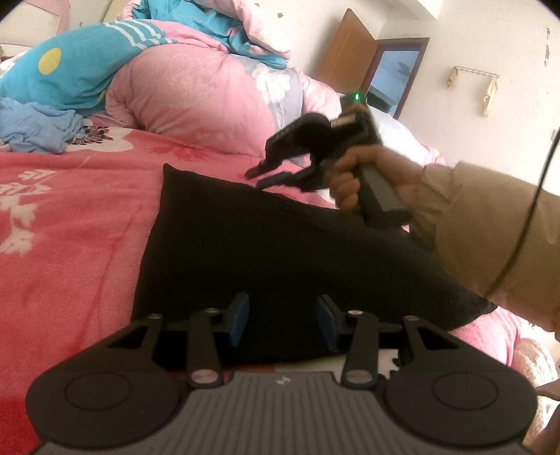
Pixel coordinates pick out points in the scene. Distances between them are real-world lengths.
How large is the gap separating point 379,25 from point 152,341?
11.758ft

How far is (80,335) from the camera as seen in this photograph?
0.089 m

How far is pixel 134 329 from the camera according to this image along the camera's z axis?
8.1 cm

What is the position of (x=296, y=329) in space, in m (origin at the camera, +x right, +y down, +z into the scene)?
(0.009, 0.053, 0.149)

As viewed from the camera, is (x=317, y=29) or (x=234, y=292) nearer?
(x=234, y=292)

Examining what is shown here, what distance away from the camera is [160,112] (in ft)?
1.395

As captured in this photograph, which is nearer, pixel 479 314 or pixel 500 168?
pixel 479 314

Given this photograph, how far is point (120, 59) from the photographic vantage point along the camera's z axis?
1.092 ft

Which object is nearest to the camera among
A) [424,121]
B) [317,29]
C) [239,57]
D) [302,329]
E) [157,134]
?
[302,329]

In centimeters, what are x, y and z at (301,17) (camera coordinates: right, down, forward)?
(21.4, -233.2, 199.7)

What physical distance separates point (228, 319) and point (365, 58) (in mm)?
3221

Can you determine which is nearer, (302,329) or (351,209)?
(302,329)

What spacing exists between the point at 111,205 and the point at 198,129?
33.9 cm

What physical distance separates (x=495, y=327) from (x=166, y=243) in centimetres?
41.9

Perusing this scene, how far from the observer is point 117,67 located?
1.122 feet

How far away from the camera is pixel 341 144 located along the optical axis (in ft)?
0.946

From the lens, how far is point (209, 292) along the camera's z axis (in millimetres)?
146

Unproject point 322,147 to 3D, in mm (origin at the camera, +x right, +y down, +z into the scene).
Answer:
(49, -110, 297)

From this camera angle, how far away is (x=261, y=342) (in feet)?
0.434

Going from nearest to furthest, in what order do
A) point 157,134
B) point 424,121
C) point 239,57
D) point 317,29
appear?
1. point 157,134
2. point 239,57
3. point 424,121
4. point 317,29

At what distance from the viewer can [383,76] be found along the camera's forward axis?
2451mm

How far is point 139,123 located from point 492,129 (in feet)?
6.661
